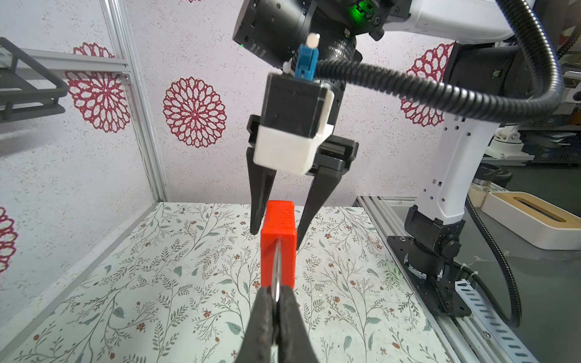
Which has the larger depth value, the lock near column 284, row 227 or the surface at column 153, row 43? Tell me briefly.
The surface at column 153, row 43.
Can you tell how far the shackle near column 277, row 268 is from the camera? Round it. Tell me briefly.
10 cm or so.
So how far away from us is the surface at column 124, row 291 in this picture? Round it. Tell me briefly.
The camera is 41 cm from the surface at column 124, row 291.
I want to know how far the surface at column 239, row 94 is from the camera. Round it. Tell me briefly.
Roughly 63 cm.
